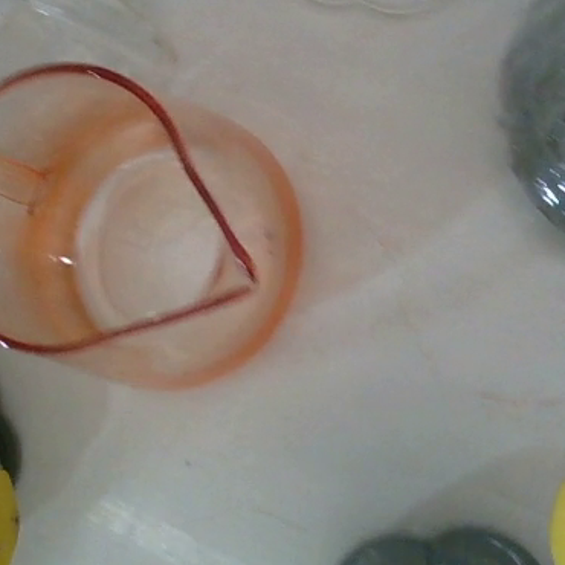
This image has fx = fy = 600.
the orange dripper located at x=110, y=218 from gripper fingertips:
174 mm
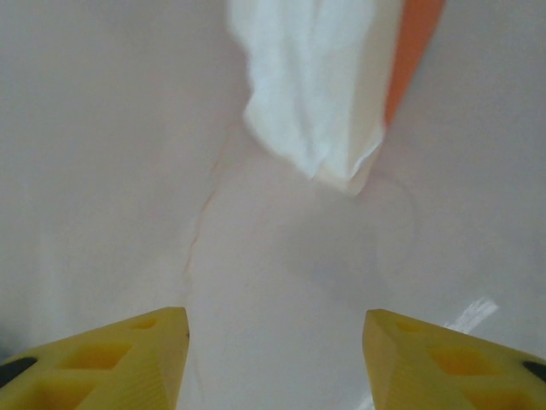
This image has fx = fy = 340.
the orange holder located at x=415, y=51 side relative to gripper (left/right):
right
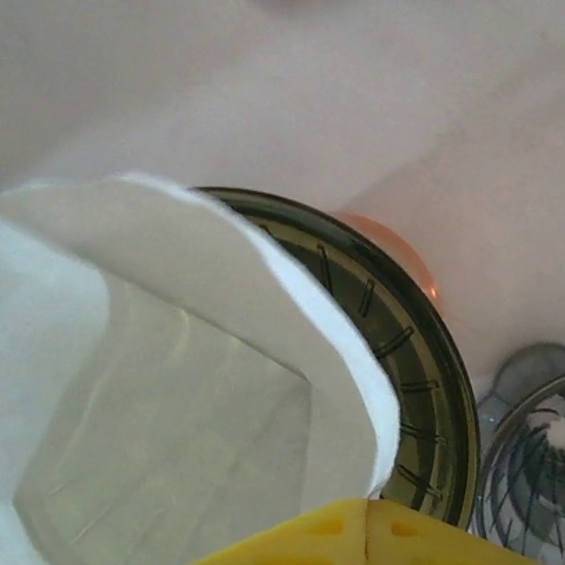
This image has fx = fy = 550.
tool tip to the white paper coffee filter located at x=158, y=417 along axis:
23 mm
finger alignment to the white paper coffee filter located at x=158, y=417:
left 44 mm, up 6 mm
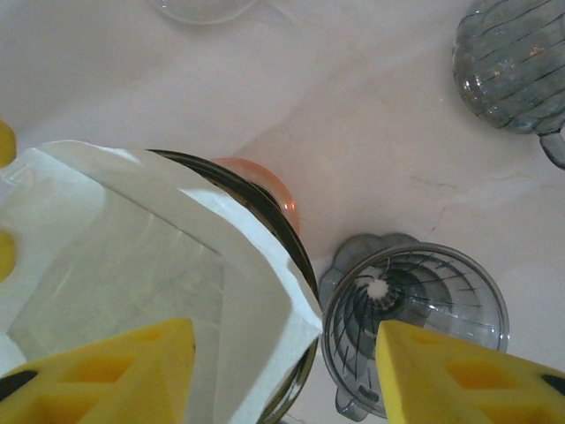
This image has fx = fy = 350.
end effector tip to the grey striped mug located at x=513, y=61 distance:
218 mm
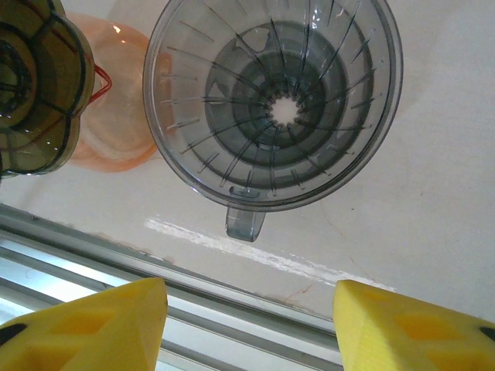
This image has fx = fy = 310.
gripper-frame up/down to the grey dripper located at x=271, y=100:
up 32 mm
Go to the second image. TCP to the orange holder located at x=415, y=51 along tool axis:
148 mm
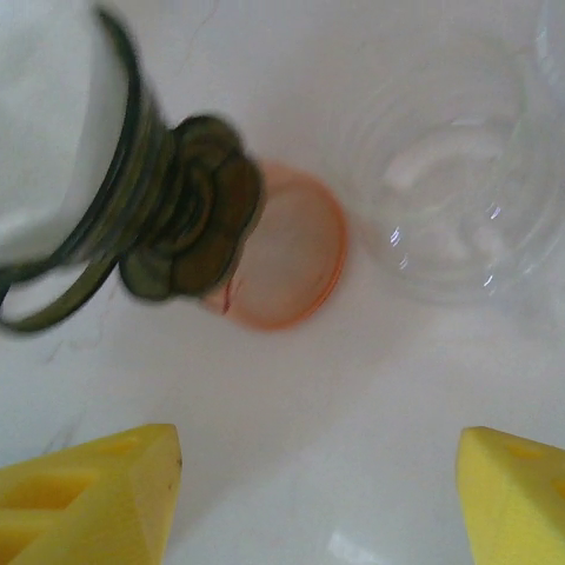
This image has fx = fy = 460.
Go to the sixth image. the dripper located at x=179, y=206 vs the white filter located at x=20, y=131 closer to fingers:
the white filter
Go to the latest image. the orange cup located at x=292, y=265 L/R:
left
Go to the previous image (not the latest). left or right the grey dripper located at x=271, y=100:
right
